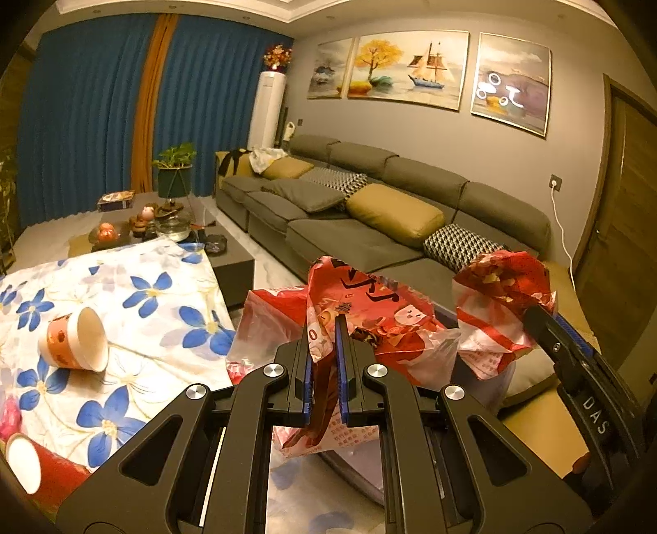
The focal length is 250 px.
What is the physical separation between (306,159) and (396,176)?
1092 mm

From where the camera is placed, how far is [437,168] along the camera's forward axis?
157.4 cm

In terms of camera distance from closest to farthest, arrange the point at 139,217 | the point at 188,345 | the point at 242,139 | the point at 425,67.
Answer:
1. the point at 188,345
2. the point at 139,217
3. the point at 425,67
4. the point at 242,139

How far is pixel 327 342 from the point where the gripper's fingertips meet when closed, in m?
0.03

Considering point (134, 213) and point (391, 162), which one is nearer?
point (134, 213)

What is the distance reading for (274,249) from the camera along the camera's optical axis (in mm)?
1679

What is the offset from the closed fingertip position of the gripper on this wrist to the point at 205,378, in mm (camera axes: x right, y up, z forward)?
(-125, -87, 88)

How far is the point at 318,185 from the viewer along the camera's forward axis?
5.995 ft

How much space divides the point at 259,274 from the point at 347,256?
646mm

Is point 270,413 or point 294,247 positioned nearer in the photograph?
point 270,413

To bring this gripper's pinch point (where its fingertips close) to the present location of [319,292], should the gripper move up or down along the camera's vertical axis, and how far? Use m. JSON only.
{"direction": "up", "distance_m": 0.021}

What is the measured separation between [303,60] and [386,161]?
6.814 feet

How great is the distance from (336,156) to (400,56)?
1.18 m

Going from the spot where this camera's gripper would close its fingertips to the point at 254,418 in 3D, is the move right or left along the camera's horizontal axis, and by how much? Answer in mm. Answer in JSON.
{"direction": "left", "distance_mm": 18}

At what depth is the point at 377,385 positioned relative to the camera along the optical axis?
2.78 inches

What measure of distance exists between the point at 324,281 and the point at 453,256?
1284 millimetres

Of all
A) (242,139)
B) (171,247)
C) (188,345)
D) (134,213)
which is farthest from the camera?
(242,139)

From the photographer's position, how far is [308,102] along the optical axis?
2564 millimetres

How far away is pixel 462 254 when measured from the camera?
1165 mm

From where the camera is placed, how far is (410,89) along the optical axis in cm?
165.2

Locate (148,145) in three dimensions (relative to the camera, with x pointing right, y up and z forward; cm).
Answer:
(-203.8, 133.6, 211.7)

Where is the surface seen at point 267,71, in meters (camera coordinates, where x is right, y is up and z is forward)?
(-0.757, 2.487, 2.512)

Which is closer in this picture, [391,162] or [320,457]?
[320,457]

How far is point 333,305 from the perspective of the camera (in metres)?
0.12

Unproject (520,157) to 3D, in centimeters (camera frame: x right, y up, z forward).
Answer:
(131.3, 69.6, 118.9)

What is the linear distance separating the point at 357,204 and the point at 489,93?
53.00 inches

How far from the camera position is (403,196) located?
1.59m
